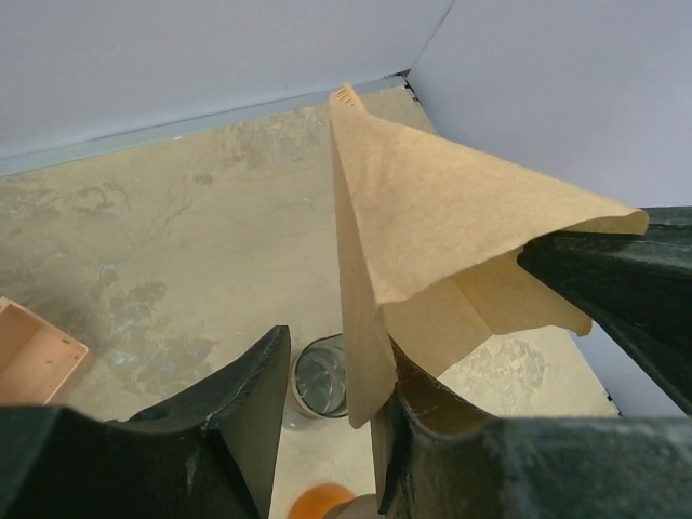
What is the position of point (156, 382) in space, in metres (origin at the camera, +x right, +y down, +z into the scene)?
(-0.205, 0.125, 0.439)

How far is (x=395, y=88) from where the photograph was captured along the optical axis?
2.430 ft

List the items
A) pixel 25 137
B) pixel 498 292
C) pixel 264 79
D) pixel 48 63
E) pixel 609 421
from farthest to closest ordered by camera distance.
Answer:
pixel 264 79 → pixel 25 137 → pixel 48 63 → pixel 498 292 → pixel 609 421

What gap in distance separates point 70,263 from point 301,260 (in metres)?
0.258

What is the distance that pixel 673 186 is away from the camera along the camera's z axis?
0.520 metres

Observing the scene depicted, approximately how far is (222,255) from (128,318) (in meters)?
0.125

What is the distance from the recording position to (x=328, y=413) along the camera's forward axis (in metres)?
0.374

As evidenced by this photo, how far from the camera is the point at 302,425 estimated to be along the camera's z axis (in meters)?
0.476

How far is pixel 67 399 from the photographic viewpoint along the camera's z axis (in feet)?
1.328

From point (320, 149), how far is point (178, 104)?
7.94 inches

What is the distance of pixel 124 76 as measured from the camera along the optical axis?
472mm

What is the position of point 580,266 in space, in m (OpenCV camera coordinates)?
(0.052, 0.001, 0.096)

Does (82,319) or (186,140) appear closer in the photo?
(82,319)

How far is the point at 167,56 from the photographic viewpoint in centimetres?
47.8

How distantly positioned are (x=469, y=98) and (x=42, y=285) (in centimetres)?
66.3

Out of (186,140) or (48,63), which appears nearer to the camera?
(48,63)

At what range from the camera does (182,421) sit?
68 mm
